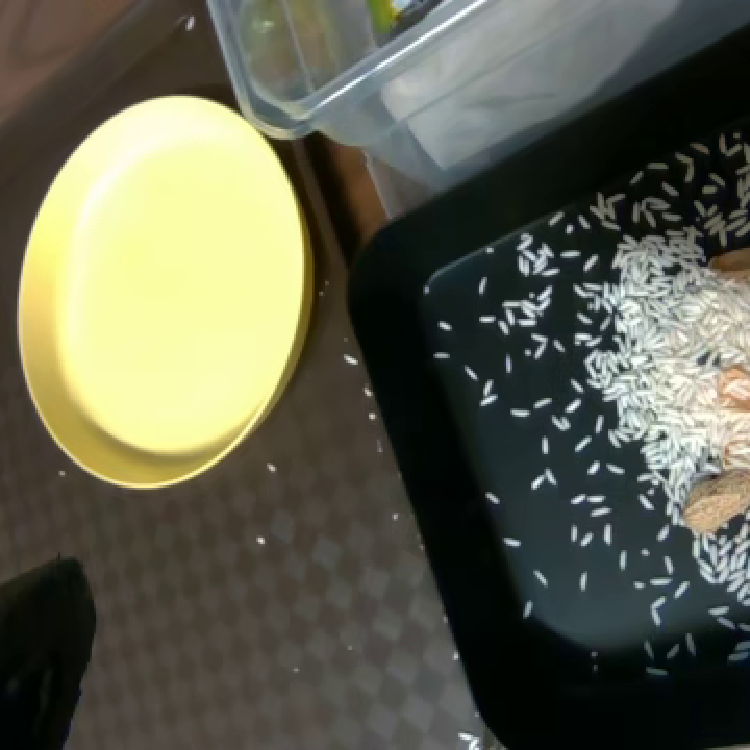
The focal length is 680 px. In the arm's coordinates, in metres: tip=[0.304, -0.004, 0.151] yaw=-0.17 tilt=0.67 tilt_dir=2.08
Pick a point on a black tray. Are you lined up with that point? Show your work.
Black tray: at (569, 694)
Going straight down, the gripper lands at: (620, 506)
Gap right in the picture ≈ -0.018 m
Gap up in the picture ≈ -0.067 m
Picture right, in the arm's axes = (cos(yaw), sin(yaw)) = (cos(-0.17), sin(-0.17)) = (0.986, -0.169)
Picture up, in the arm's axes = (-sin(yaw), cos(yaw)) = (0.169, 0.986)
Move = gap right * picture right + gap up * picture up = -0.018 * (0.986, -0.169) + (-0.067) * (0.169, 0.986) = (-0.029, -0.063) m
Goal = tip + move = (0.304, -0.004) + (-0.029, -0.063) = (0.275, -0.067) m
Length of the move = sqrt((-0.029)^2 + (-0.063)^2) = 0.069 m
Lined up (within 0.02 m)? 0.069 >= 0.02, so no
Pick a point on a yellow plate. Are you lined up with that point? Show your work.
Yellow plate: at (165, 280)
Going straight down, the gripper lands at: (620, 506)
Gap right in the picture ≈ -0.214 m
Gap up in the picture ≈ 0.099 m
Picture right, in the arm's axes = (cos(yaw), sin(yaw)) = (cos(-0.17), sin(-0.17)) = (0.986, -0.169)
Picture up, in the arm's axes = (-sin(yaw), cos(yaw)) = (0.169, 0.986)
Move = gap right * picture right + gap up * picture up = -0.214 * (0.986, -0.169) + 0.099 * (0.169, 0.986) = (-0.194, 0.134) m
Goal = tip + move = (0.304, -0.004) + (-0.194, 0.134) = (0.110, 0.130) m
Length of the move = sqrt((-0.194)^2 + 0.134^2) = 0.236 m
Lined up (within 0.02 m)? 0.236 >= 0.02, so no
